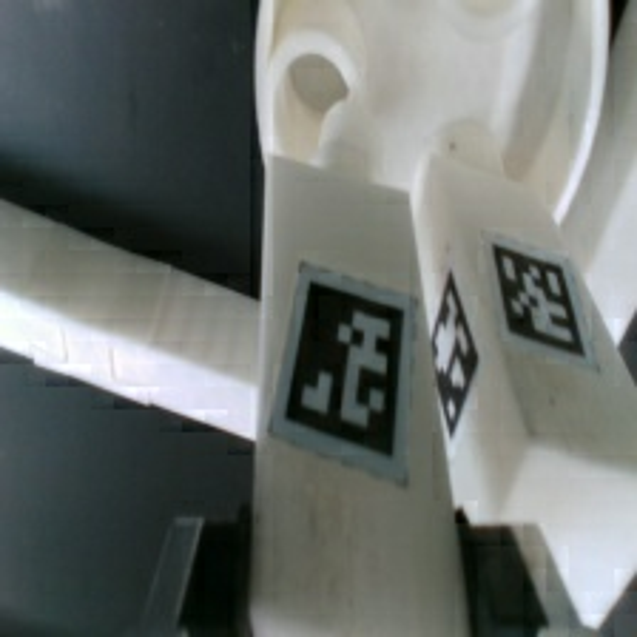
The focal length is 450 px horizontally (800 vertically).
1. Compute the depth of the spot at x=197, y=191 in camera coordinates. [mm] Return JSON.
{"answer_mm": 192}
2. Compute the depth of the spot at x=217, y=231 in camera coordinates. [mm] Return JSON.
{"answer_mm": 199}
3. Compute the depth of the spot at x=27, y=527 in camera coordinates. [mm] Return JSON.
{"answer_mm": 303}
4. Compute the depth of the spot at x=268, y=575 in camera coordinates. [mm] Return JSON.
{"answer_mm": 68}
